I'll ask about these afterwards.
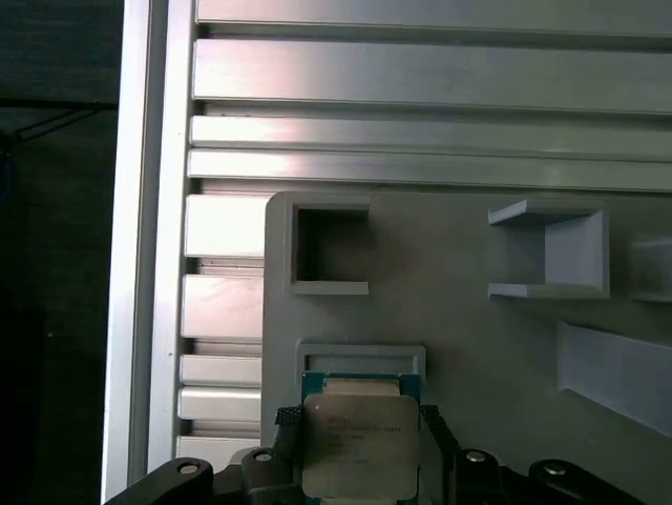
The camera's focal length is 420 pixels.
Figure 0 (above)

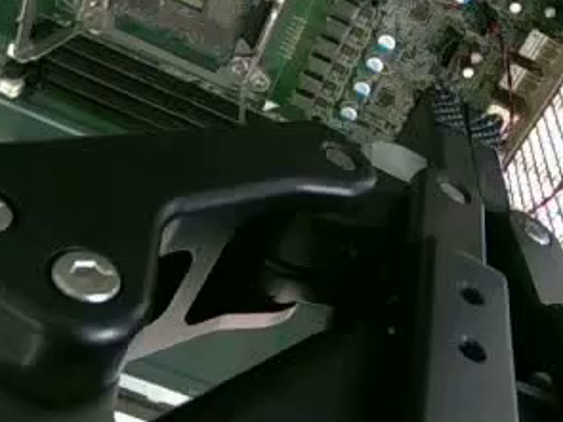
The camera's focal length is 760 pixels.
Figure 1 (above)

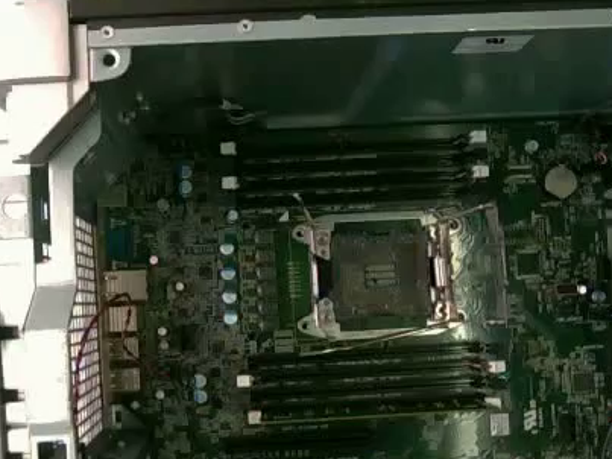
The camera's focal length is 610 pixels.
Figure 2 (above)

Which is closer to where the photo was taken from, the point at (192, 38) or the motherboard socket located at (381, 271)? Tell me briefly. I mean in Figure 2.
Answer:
The point at (192, 38) is in front.
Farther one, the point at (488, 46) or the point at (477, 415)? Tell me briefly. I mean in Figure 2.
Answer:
The point at (477, 415) is deeper.
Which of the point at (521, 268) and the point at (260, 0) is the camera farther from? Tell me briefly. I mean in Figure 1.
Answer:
That would be the point at (260, 0).
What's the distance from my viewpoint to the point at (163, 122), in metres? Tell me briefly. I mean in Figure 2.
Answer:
Its depth is about 0.337 metres.
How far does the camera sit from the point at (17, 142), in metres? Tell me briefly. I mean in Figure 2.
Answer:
Its depth is about 0.210 metres.
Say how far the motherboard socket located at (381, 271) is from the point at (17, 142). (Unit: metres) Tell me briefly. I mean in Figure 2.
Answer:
roughly 0.223 metres
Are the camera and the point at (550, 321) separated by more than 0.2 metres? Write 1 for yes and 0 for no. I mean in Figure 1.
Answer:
0
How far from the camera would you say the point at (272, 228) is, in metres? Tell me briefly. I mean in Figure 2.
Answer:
Looks like 0.362 metres.
